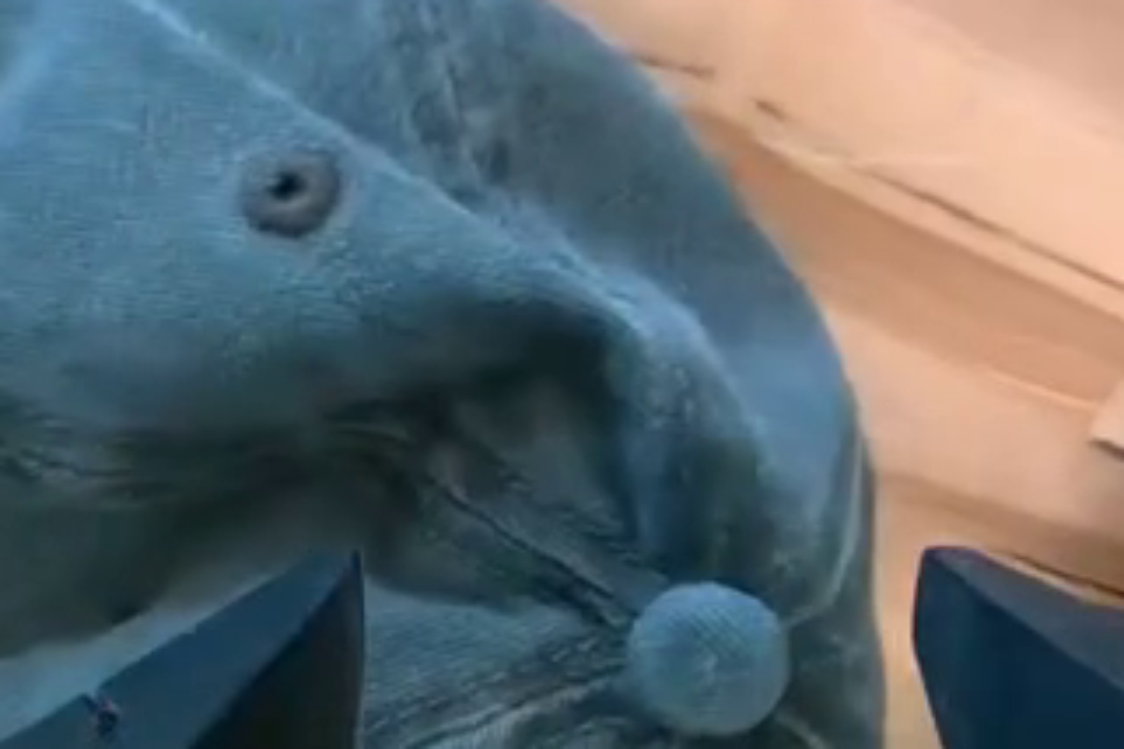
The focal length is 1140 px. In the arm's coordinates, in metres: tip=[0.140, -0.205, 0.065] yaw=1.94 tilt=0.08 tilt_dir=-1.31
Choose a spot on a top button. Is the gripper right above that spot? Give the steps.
Top button: pixel (709, 656)
Going straight down, the gripper lands at: (661, 487)
Offset right in the image ≈ 0.006 m
Offset up in the image ≈ -0.017 m
Image right, in the arm's axes = (cos(yaw), sin(yaw)) = (cos(1.94), sin(1.94)) = (-0.361, 0.933)
Image up, in the arm's axes = (-sin(yaw), cos(yaw)) = (-0.933, -0.361)
Move = offset right · image right + offset up · image up = 0.006 · (-0.361, 0.933) + (-0.017) · (-0.933, -0.361) = (0.014, 0.012) m
Target = tip + move = (0.140, -0.205) + (0.014, 0.012) = (0.154, -0.193) m
Distance to move = √(0.014² + 0.012²) = 0.018 m
Lined up (within 0.02 m)? 0.018 < 0.02, so yes
